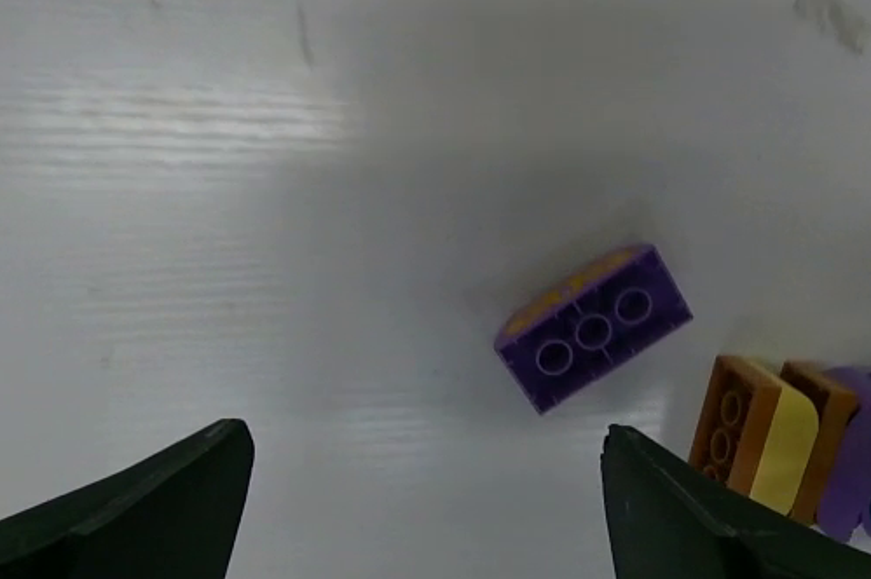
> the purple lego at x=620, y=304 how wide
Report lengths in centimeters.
Approximately 3.6 centimeters
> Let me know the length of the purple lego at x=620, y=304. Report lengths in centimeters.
Approximately 6.2 centimeters
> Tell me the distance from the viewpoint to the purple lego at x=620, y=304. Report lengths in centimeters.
Approximately 23.6 centimeters
